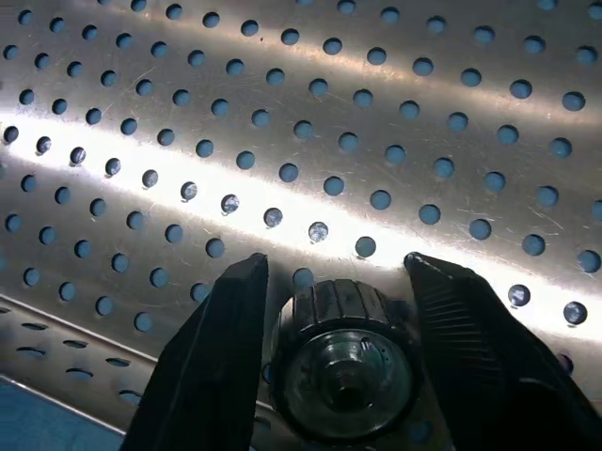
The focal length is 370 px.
- At what distance from the camera does the spot at (358,334) appear in metres?
- 0.082 meters
- depth of the spot at (491,152)
Report lengths in metres.
- 0.111 meters
- Depth of the spot at (573,74) from the viewer in metres?
- 0.113 meters
- Distance of the spot at (90,257) from the lens in metres?
- 0.122 meters
- Guess how far the spot at (252,133) is from the lens. Report lengths in metres.
- 0.122 meters
- Estimate depth: the spot at (236,338). Report lengths in metres.
- 0.066 meters
